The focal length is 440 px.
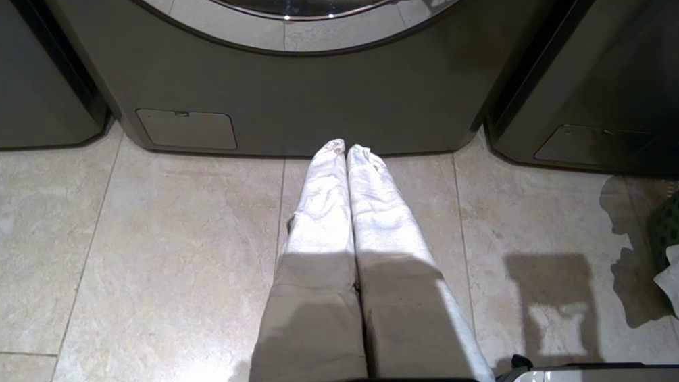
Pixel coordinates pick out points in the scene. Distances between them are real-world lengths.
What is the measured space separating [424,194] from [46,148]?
29.72 inches

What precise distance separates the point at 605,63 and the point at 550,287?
0.377 m

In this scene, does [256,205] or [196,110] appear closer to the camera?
[196,110]

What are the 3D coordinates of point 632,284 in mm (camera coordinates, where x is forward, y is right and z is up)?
(813, 510, -164)

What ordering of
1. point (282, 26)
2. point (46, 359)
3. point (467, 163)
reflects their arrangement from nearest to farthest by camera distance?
1. point (282, 26)
2. point (46, 359)
3. point (467, 163)

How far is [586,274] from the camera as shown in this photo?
0.816m

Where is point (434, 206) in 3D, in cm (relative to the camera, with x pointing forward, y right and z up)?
(85.4, 17.7, -2.9)

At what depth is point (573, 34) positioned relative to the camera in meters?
0.637

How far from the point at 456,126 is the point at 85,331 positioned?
72.7 cm

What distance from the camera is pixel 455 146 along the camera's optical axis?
88.0cm

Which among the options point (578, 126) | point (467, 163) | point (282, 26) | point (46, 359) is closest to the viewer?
point (282, 26)

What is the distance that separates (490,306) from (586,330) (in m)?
0.158

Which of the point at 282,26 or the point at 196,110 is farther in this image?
the point at 196,110

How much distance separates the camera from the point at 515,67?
770 millimetres

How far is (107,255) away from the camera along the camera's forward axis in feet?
2.527

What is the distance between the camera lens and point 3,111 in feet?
2.402

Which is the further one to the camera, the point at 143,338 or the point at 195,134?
the point at 195,134

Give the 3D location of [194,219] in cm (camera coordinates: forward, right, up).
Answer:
(81.3, -26.9, -5.3)

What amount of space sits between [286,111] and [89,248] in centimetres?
43.5

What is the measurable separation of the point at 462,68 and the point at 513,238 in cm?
33.9

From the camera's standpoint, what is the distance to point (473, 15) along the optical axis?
589 millimetres

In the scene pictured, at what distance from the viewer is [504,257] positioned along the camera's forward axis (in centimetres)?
81.8

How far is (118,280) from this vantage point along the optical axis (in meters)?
0.752
